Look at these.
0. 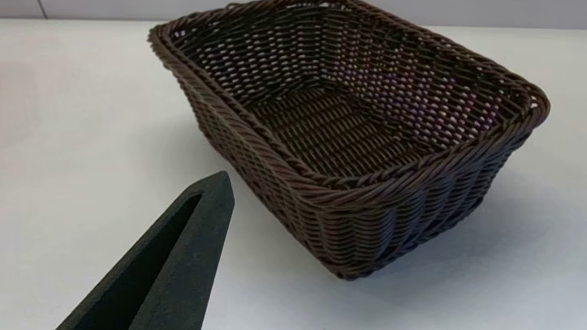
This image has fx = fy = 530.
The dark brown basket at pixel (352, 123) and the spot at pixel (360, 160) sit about 5.8 centimeters from each other.
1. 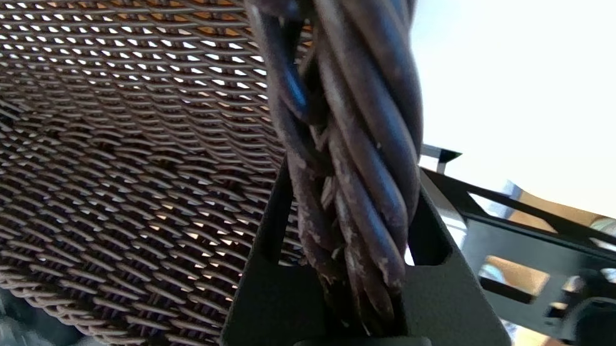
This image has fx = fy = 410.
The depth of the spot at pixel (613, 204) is 29.7 centimeters.
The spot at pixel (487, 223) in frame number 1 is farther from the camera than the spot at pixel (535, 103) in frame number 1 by 8.2 centimeters.
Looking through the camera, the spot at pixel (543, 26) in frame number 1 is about 24.1 centimeters away.
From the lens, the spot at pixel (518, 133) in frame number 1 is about 29.2 centimeters away.
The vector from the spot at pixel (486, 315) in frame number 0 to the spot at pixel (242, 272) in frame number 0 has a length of 16.0 centimeters.
